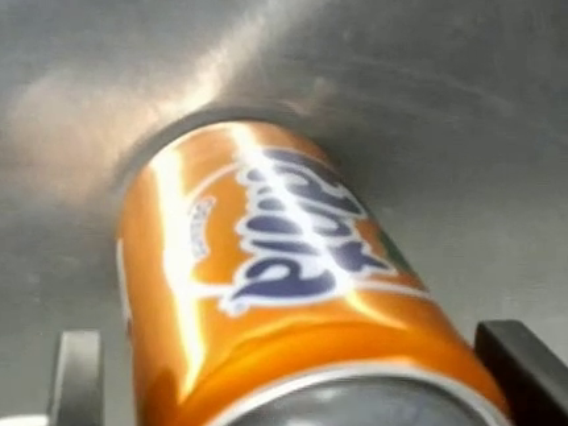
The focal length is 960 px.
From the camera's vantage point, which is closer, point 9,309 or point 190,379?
point 190,379

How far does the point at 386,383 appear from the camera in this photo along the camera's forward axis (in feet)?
0.449

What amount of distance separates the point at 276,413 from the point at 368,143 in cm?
10.7

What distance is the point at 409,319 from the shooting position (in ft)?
0.476

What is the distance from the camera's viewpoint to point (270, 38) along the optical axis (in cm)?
21.7

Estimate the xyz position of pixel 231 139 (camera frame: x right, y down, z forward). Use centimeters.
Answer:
(-1.1, -1.5, 20.4)

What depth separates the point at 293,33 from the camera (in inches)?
8.56

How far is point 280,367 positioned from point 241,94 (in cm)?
9.9

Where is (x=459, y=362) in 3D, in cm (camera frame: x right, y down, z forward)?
(2.4, 2.1, 14.2)

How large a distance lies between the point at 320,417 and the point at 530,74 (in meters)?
0.122

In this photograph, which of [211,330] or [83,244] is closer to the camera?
[211,330]

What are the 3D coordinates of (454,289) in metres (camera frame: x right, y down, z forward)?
(0.042, 0.020, 0.252)

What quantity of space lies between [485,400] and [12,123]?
0.408 feet

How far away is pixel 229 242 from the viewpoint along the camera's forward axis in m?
0.165

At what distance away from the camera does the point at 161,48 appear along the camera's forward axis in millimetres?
213

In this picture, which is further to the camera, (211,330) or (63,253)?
(63,253)

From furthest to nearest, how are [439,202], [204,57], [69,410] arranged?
[439,202]
[204,57]
[69,410]

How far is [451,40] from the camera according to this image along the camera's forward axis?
0.225 meters

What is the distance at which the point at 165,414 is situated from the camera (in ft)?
0.462

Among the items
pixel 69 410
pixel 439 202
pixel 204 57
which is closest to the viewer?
pixel 69 410

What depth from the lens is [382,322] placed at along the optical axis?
14.2cm

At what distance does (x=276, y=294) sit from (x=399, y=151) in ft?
0.307

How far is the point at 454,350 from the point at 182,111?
99mm
